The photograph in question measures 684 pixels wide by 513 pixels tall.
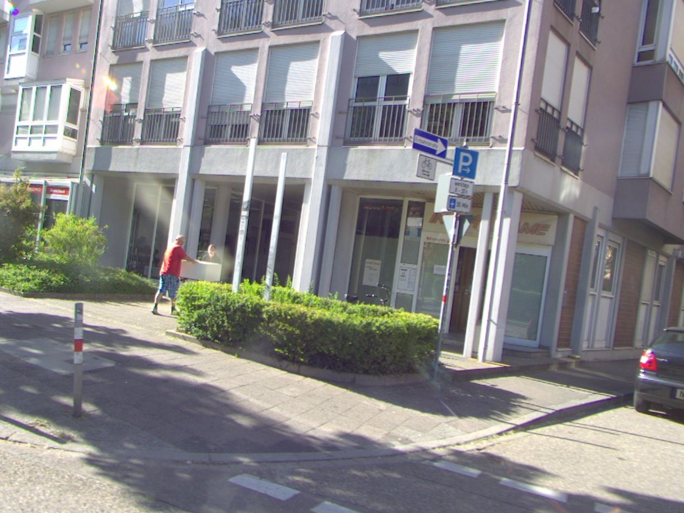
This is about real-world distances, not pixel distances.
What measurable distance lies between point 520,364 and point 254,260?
31.9 feet

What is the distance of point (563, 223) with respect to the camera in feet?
42.3

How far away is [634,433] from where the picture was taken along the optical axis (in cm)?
764

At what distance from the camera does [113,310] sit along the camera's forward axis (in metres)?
10.2

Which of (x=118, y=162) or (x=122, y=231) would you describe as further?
(x=122, y=231)

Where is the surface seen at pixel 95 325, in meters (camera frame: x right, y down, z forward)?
(-4.08, 1.09, 8.39)

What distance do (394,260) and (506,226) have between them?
11.2 feet

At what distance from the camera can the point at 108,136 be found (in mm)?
15615

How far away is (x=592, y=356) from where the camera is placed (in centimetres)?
1469

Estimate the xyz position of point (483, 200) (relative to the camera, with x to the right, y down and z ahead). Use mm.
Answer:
(3108, -1182, 12409)

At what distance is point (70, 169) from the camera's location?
18.2 m

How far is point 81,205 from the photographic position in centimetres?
1579

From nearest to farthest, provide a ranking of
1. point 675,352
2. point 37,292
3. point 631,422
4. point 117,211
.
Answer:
point 631,422 < point 675,352 < point 37,292 < point 117,211

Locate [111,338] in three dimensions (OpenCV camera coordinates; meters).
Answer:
(-3.42, 1.16, 7.51)

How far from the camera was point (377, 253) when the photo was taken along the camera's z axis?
13.7 meters

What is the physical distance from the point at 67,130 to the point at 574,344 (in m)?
17.4

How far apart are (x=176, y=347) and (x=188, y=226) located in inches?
277

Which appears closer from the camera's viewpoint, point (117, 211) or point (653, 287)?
point (117, 211)

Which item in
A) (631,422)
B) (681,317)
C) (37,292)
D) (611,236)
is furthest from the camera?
(681,317)

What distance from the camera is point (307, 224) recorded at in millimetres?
12403

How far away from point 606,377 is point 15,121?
20467 mm

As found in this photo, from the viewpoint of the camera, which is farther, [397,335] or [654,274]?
[654,274]

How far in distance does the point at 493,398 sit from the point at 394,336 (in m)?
1.78
